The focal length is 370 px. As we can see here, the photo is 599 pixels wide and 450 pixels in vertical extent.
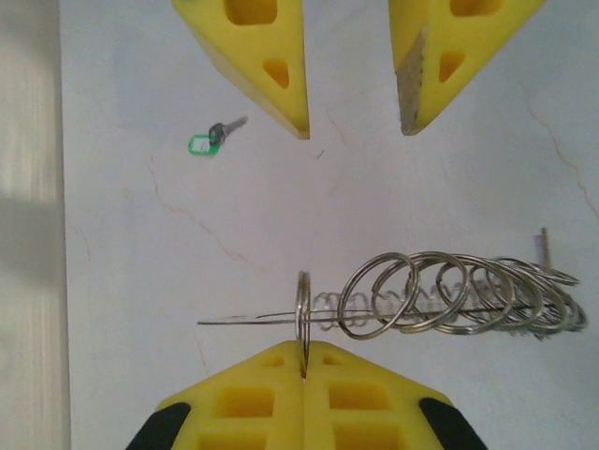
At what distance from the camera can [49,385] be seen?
1.751 ft

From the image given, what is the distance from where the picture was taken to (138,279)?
1.487ft

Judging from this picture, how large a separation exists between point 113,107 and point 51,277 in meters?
0.283

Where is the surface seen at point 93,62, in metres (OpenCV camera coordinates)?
(-0.318, -0.248, 0.559)

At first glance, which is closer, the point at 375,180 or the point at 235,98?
the point at 375,180

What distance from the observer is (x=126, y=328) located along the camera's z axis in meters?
0.459

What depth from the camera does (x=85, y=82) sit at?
56.7 cm

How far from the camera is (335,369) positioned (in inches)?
2.94

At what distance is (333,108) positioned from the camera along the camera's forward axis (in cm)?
31.8

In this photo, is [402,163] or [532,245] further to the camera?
[402,163]

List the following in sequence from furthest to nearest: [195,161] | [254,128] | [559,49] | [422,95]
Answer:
1. [195,161]
2. [254,128]
3. [559,49]
4. [422,95]

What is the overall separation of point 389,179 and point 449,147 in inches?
1.91

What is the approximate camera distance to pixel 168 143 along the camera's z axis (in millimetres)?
441

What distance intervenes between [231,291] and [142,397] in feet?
0.633

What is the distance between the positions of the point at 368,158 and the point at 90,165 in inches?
17.26

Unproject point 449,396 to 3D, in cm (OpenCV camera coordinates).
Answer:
(10.3, 11.7, 25.0)

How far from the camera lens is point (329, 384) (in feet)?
0.229
